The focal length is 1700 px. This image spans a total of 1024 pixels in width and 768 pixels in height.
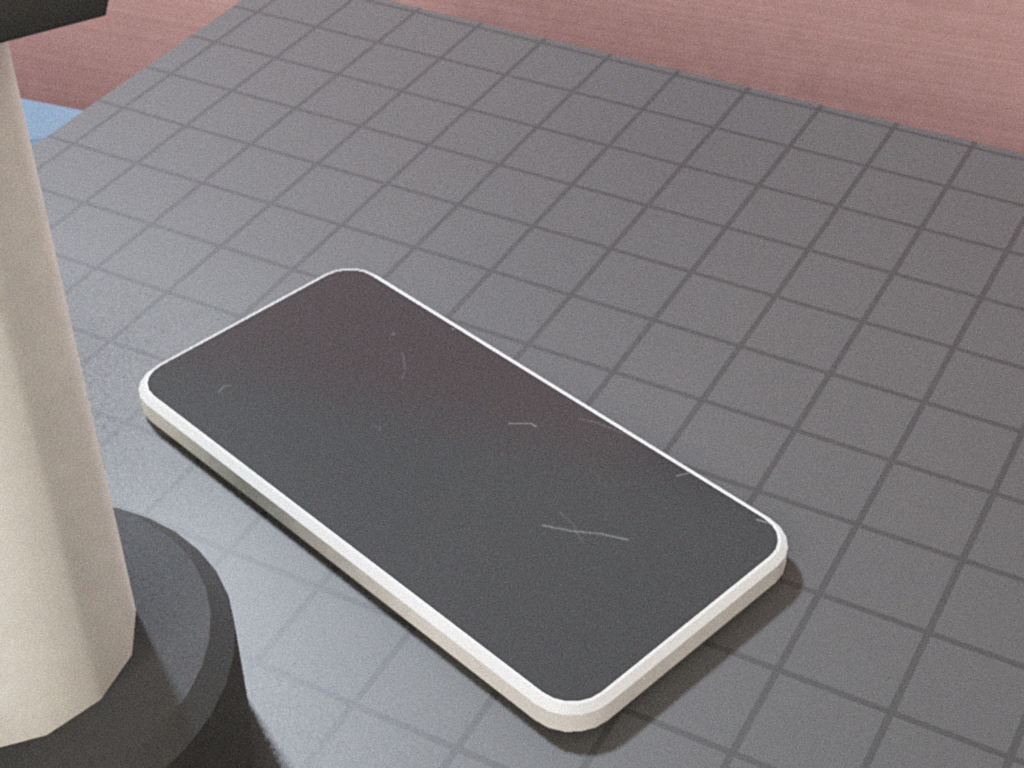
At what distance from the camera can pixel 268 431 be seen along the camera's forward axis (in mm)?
393

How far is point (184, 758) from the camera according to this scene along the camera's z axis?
29.4 centimetres

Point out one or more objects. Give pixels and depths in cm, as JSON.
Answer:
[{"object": "phone", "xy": [469, 494], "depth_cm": 37.6}]

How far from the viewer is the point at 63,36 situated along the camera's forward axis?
846mm

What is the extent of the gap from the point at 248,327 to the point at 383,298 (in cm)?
3.5

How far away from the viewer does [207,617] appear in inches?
12.28

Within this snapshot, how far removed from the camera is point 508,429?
39.2cm

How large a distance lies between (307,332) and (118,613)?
137 millimetres

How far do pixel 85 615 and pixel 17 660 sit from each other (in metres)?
0.013

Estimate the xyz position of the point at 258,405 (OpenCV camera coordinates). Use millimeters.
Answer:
(-60, 5, 401)

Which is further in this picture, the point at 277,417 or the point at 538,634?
the point at 277,417

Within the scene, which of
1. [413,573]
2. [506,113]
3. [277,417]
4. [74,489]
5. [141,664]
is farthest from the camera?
[506,113]

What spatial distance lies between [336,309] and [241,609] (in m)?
0.097

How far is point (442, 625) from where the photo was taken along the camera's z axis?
347 millimetres

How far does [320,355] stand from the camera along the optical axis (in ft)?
1.361

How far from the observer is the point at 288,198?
0.485 m

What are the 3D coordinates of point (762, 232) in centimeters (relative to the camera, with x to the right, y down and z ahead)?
(6.9, -4.2, 46.8)

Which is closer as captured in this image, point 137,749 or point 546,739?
point 137,749
